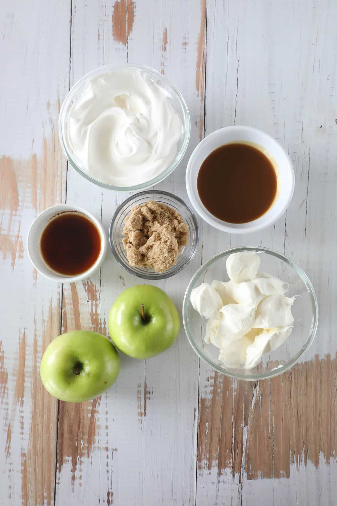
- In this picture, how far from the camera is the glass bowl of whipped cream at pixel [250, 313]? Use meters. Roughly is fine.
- 0.49 meters
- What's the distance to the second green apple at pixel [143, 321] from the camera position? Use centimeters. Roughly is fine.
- 52 centimeters
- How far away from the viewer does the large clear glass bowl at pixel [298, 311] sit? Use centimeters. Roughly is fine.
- 53 centimeters
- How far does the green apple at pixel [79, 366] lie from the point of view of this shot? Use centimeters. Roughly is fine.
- 53 centimeters
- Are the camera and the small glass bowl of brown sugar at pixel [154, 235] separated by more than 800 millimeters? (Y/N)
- N
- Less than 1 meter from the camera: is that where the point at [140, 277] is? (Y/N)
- Y
